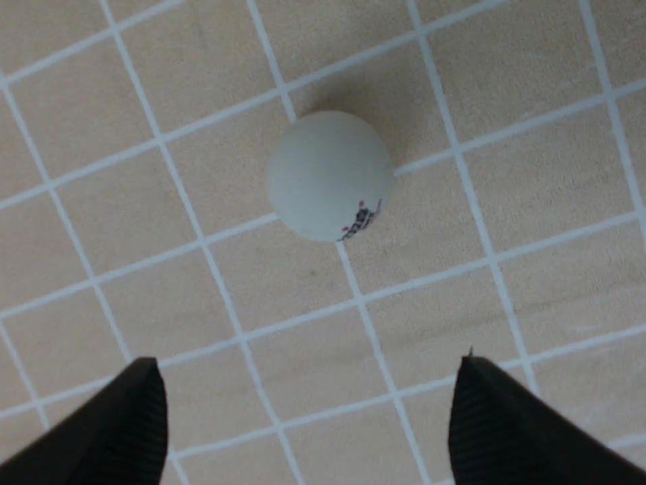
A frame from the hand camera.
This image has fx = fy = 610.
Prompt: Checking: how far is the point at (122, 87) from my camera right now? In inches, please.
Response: 8 in

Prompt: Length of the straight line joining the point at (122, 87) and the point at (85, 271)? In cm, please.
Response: 7 cm

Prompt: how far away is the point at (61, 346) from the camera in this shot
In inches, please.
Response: 9 in

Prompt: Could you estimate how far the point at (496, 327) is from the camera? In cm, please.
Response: 22 cm

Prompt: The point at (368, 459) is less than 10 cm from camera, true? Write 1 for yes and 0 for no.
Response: 0

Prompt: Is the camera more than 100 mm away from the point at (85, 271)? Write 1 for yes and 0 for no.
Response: 1

